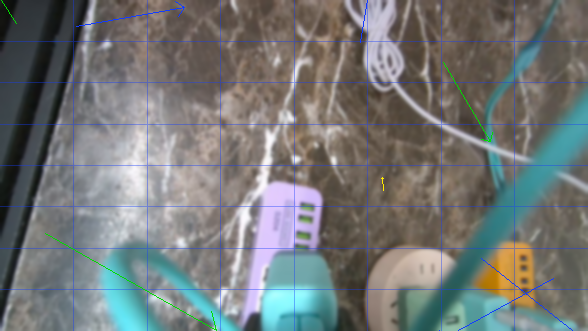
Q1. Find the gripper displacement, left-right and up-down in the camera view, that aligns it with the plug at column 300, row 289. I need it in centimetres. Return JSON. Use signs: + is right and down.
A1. {"right_cm": 0.1, "down_cm": -2.1}

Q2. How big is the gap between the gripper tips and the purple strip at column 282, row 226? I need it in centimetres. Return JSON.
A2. {"estimate_cm": 9.9}

